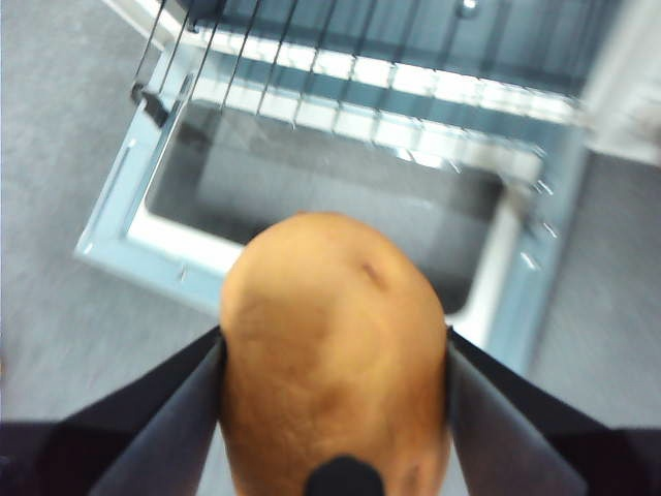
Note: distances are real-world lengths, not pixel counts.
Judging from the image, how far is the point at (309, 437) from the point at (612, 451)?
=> Somewhere around 0.055 m.
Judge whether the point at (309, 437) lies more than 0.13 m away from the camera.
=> no
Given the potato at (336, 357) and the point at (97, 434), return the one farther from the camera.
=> The potato at (336, 357) is the more distant one.
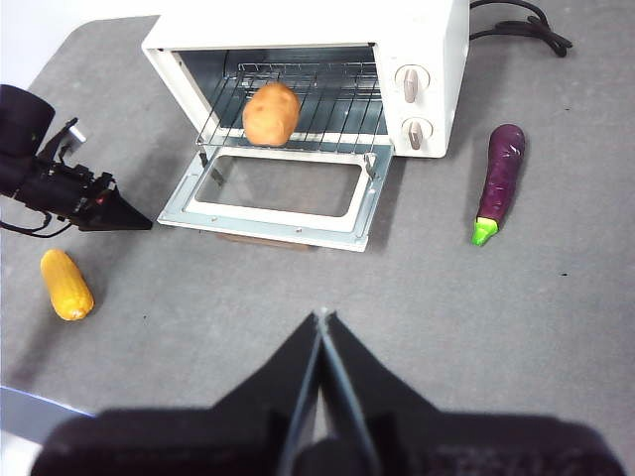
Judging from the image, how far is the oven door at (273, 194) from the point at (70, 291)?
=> Somewhere around 0.296 m.
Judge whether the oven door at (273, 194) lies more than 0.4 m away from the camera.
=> yes
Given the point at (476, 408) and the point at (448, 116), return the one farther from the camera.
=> The point at (448, 116) is the more distant one.
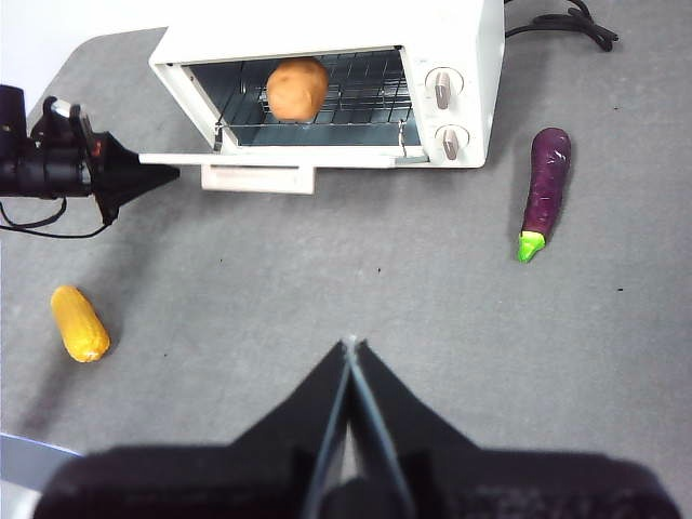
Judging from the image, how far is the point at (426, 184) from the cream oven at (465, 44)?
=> Somewhere around 0.204 m.
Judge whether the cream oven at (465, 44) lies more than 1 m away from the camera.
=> no
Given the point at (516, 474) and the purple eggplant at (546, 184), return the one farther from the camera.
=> The purple eggplant at (546, 184) is the more distant one.
